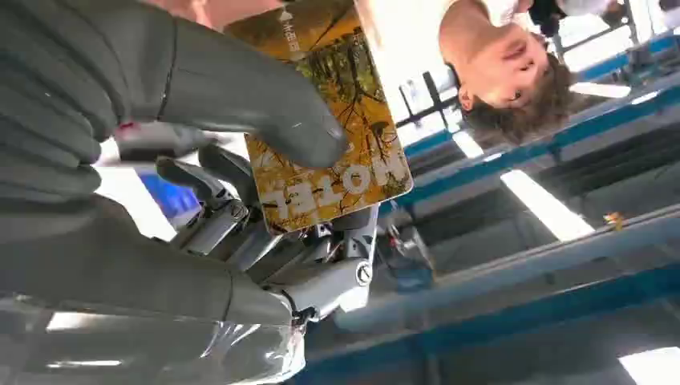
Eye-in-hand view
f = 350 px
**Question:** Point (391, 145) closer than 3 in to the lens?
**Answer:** no

